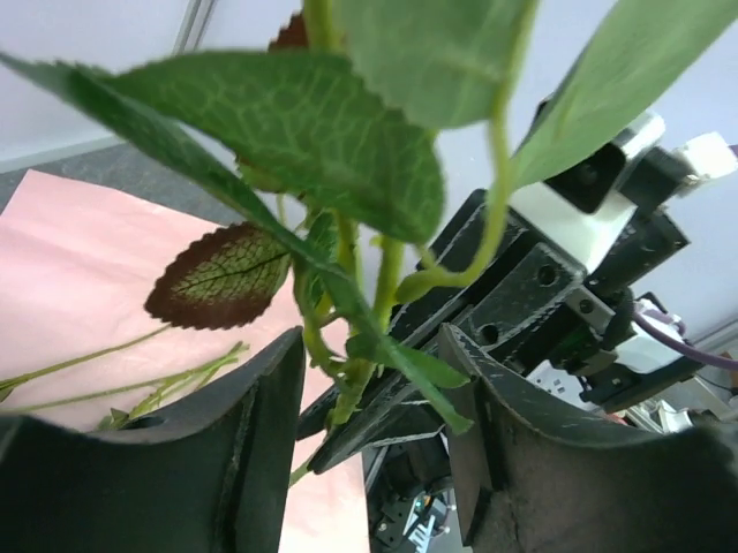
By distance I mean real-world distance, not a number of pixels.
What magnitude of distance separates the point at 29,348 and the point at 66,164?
35.0 cm

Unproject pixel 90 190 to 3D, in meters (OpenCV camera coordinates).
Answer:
(-0.460, -0.142, 0.721)

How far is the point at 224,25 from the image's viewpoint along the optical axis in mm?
789

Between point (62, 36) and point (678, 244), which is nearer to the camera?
point (678, 244)

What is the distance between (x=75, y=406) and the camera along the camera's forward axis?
0.519m

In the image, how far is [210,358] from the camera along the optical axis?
2.155 feet

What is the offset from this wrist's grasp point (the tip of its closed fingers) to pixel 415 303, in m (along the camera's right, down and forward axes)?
(0.018, -0.008, 0.037)

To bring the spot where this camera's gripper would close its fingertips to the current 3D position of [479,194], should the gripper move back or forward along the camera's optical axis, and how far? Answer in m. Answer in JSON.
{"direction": "forward", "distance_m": 0.054}

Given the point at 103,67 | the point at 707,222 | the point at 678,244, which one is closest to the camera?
the point at 678,244

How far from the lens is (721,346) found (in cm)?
74.1

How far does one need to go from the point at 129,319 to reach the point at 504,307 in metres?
0.596

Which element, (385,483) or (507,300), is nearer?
(507,300)

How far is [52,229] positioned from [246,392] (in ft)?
2.336

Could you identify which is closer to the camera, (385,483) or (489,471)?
(489,471)

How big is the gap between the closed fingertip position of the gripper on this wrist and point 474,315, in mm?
53

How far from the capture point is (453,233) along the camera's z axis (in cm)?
20.1

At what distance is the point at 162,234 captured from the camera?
2.460 ft

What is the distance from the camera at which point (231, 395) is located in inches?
3.45

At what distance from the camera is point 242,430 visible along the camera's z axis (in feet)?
0.257

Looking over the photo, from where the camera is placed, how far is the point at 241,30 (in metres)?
0.782

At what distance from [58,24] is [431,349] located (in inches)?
28.25

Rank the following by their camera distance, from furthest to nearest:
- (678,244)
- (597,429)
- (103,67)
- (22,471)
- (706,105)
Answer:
(103,67) → (706,105) → (678,244) → (597,429) → (22,471)

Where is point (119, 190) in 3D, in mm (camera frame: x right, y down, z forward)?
(-434, -149, 757)

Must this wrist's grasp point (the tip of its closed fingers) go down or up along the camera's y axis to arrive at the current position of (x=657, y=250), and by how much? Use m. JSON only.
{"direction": "up", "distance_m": 0.033}

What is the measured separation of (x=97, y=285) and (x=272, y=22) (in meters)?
0.510

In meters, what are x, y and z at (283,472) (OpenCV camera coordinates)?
(-0.023, 0.048, 0.111)

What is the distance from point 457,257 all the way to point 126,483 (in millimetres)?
159
